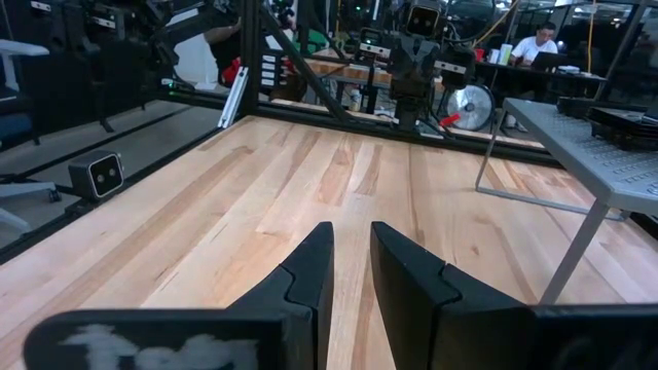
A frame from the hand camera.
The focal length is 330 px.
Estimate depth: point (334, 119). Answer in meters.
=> Point (334, 119) appears at a camera distance of 0.772 m.
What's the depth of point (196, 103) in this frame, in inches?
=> The distance from the camera to point (196, 103) is 31.9 in.
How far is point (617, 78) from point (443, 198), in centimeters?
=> Between point (617, 78) and point (443, 198), the distance is 371.0 cm.
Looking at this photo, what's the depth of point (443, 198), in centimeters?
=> The distance from the camera to point (443, 198) is 51.4 cm.
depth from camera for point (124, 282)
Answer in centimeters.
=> Along the camera's viewing axis, point (124, 282) is 29.5 cm out.
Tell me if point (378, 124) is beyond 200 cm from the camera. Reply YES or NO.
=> NO.
